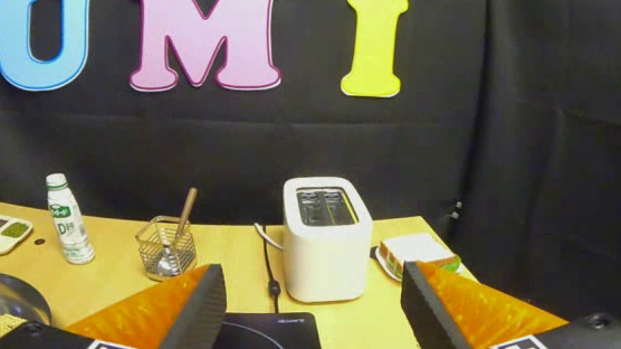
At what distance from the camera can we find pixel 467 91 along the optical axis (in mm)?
950

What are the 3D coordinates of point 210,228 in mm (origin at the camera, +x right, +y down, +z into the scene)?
(-228, 148, 802)

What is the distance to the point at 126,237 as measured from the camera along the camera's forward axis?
28.38 inches

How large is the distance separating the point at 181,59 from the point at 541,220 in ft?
3.401

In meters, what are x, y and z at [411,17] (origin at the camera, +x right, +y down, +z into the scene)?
(0.272, -0.460, 0.834)

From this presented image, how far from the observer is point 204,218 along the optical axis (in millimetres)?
946

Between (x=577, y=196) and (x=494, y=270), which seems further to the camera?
(x=494, y=270)

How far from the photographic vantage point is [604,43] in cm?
56.5

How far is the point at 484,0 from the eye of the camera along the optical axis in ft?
2.786

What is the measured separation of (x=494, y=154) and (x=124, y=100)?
102.0cm

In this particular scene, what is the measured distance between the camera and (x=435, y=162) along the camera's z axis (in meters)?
1.021

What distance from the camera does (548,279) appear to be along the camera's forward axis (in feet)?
2.614

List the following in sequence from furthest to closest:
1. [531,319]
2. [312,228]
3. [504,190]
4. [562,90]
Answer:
[504,190] → [562,90] → [312,228] → [531,319]

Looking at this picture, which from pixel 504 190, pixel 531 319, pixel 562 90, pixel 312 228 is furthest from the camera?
pixel 504 190

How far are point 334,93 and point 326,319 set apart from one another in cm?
60.7

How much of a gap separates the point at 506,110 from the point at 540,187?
10.37 inches

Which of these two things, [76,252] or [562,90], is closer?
[76,252]

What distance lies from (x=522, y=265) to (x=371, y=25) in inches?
34.45

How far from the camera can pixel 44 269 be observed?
552 millimetres

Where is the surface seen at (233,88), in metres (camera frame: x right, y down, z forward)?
(-0.186, -0.230, 0.829)

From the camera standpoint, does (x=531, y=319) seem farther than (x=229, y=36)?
No

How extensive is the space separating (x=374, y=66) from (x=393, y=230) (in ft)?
1.529

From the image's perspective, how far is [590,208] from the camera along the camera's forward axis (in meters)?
0.678
